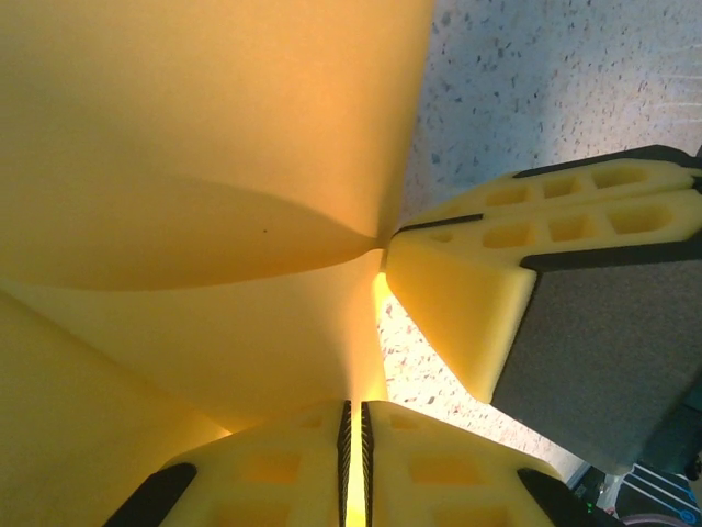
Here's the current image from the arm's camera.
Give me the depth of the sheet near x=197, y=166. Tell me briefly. 75 millimeters or so.
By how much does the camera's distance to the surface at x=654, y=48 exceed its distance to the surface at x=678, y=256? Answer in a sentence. The gap is 155 millimeters.
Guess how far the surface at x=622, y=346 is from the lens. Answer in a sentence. It's roughly 75 millimeters from the lens.
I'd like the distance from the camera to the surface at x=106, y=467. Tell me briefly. Somewhere near 78 millimeters.
